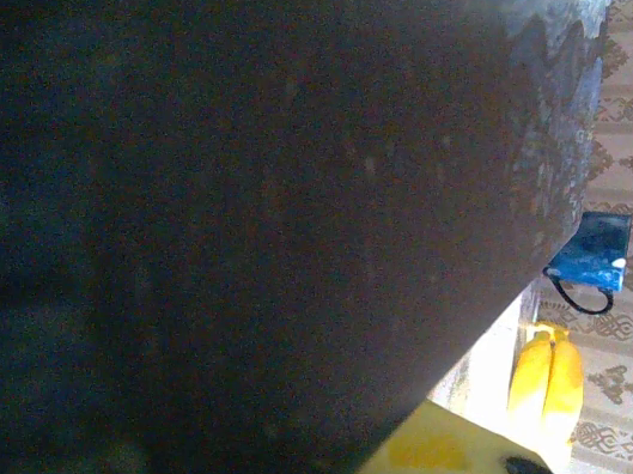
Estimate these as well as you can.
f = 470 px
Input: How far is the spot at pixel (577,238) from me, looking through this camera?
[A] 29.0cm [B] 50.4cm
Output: [B]
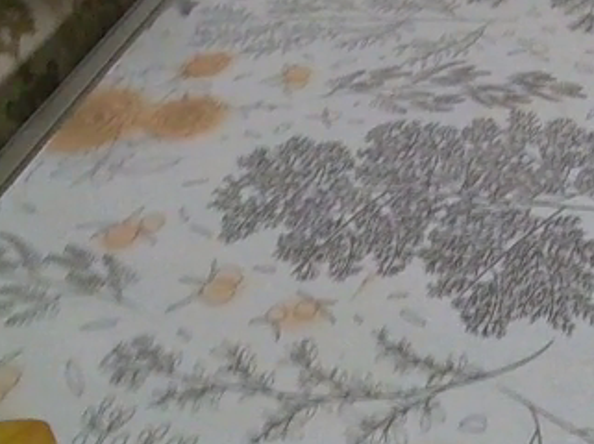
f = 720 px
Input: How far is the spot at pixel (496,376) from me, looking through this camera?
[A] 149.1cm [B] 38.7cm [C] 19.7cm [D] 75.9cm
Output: [C]
